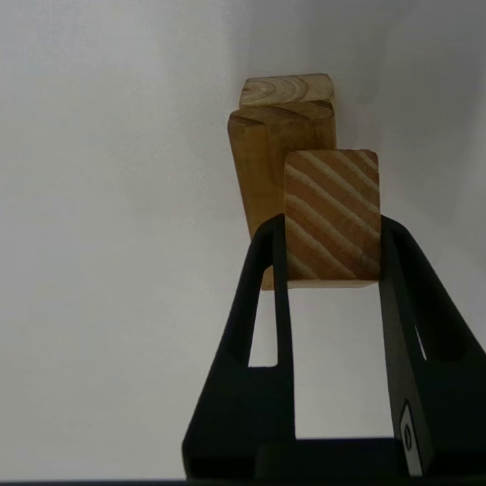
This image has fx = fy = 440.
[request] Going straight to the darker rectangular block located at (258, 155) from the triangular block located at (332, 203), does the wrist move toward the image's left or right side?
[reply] Left.
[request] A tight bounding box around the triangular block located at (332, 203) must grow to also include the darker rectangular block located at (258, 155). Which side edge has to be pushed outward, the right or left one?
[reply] Left.
